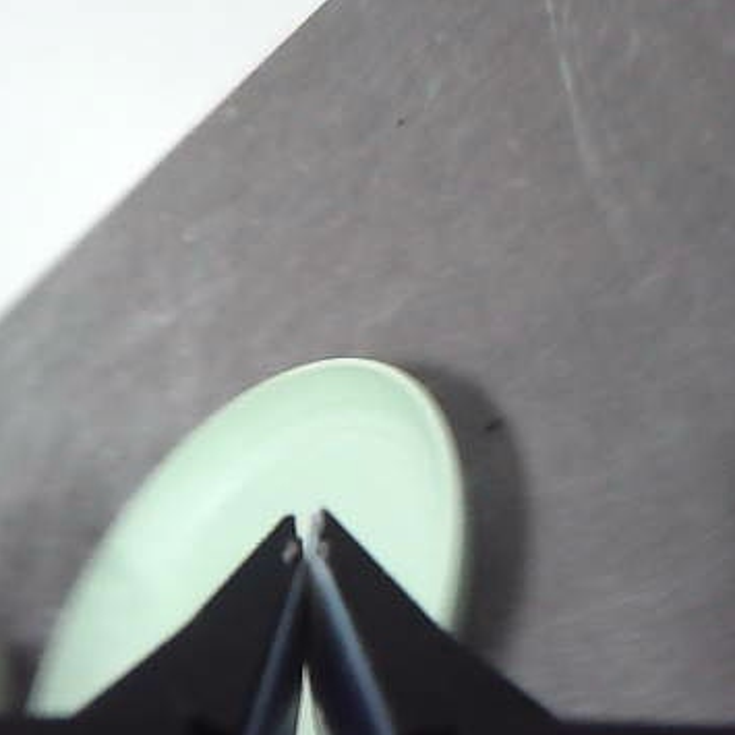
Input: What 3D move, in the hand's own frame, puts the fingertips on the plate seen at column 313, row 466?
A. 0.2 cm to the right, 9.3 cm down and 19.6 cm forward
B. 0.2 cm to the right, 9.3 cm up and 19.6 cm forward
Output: A
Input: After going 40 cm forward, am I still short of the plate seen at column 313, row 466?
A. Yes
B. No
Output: B
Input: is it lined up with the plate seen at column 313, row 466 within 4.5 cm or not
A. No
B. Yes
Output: A
